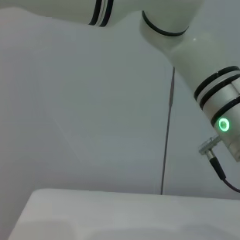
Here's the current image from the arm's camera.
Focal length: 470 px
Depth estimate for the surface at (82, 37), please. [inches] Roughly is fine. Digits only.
31

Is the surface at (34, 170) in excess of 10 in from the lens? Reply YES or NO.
YES

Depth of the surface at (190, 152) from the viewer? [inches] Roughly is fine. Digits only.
32

